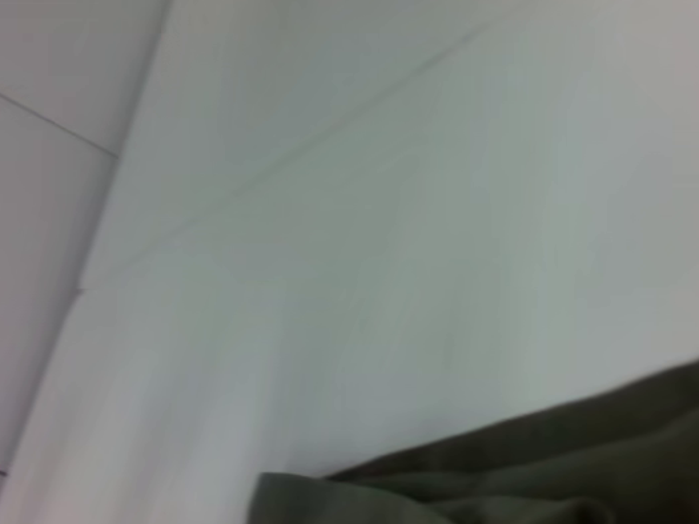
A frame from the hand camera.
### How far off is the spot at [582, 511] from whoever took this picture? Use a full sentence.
Along the camera's viewing axis, the spot at [582, 511] is 9.5 inches out.

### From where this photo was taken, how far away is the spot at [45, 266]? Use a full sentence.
From where the picture was taken, the spot at [45, 266] is about 35.7 inches away.

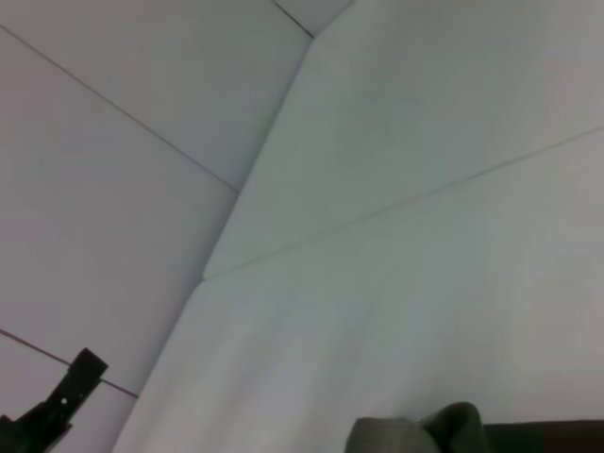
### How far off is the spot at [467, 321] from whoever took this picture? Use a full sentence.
Along the camera's viewing axis, the spot at [467, 321] is 15.6 inches out.

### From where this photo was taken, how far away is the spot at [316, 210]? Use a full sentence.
From where the picture was taken, the spot at [316, 210] is about 28.0 inches away.

